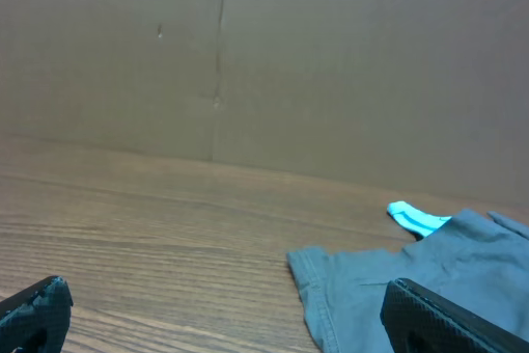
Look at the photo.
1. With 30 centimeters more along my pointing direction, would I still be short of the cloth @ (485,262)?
no
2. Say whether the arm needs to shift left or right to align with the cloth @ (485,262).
right
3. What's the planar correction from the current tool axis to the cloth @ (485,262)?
right: 28.4 centimeters, then down: 17.1 centimeters
